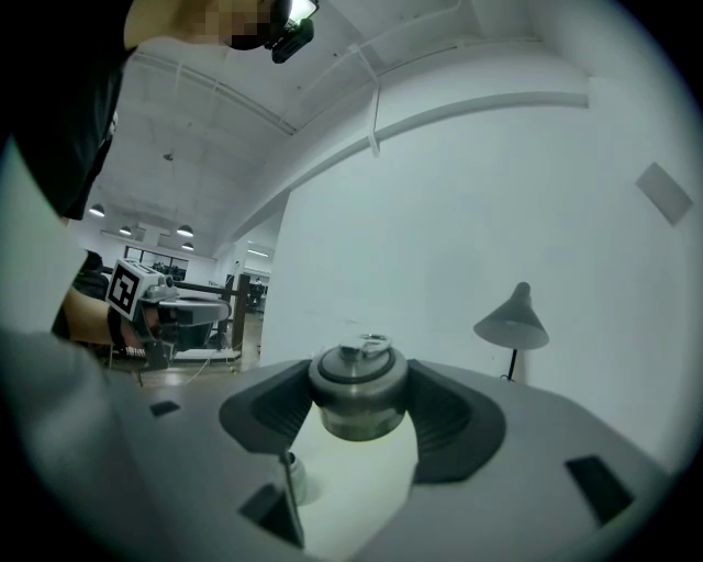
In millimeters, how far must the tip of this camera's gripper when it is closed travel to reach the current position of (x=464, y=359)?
497

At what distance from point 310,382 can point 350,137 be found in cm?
137.6

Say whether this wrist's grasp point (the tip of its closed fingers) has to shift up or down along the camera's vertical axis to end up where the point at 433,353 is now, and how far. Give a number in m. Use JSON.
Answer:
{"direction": "down", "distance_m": 0.188}

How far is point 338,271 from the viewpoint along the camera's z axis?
0.84m

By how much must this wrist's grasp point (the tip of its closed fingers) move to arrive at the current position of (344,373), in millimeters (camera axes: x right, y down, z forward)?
(1, -6, -30)

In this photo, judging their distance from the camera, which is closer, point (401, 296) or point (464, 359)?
point (464, 359)

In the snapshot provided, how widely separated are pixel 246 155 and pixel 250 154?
11.9 centimetres

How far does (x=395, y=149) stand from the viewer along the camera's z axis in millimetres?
752

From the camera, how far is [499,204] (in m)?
0.42

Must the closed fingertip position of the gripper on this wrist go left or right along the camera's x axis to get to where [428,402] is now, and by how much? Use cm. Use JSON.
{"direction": "right", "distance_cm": 4.2}

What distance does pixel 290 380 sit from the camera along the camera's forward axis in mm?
69

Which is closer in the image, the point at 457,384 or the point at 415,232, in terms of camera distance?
the point at 457,384

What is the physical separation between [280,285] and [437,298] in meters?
1.11

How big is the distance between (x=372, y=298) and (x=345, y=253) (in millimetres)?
290

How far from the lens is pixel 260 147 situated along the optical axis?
2308 mm

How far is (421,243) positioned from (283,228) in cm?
125.5

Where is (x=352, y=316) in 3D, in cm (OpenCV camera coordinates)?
(-2.1, 16.2, 72.9)

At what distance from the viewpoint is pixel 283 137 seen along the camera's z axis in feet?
6.94

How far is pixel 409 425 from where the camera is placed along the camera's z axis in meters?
0.41

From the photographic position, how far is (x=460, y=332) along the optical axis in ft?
1.47

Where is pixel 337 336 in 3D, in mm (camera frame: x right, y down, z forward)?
(-89, 266, 760)

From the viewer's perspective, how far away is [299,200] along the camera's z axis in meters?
1.33

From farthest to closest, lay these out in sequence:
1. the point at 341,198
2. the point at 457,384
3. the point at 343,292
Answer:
the point at 341,198 > the point at 343,292 > the point at 457,384

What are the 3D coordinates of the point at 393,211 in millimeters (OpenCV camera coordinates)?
(164, -305, 691)

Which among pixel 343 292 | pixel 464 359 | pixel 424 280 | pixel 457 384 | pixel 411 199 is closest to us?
pixel 457 384

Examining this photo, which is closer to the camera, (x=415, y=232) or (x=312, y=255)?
(x=415, y=232)

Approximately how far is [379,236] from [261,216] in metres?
2.25
